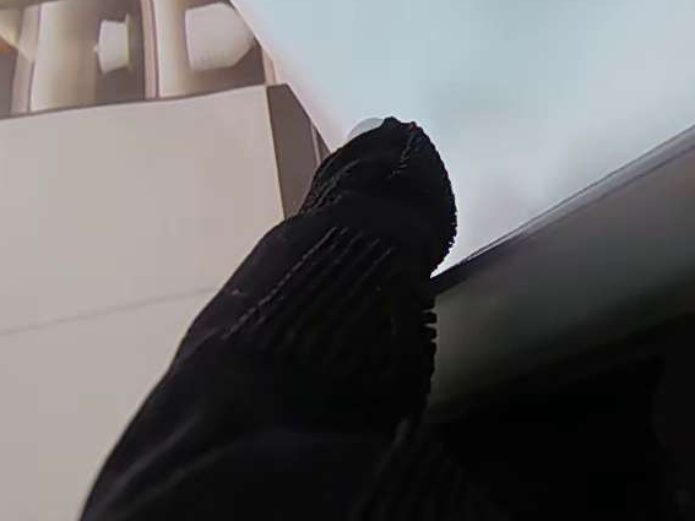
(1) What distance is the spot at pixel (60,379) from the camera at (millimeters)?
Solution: 699 mm
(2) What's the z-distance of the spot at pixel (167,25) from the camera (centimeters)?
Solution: 81.8 cm
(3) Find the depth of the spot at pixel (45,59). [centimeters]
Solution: 82.0 cm
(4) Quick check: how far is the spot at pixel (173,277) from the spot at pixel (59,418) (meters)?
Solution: 0.164 m
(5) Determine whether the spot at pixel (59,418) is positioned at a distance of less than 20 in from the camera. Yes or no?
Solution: no
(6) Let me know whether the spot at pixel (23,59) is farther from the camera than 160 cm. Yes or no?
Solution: no
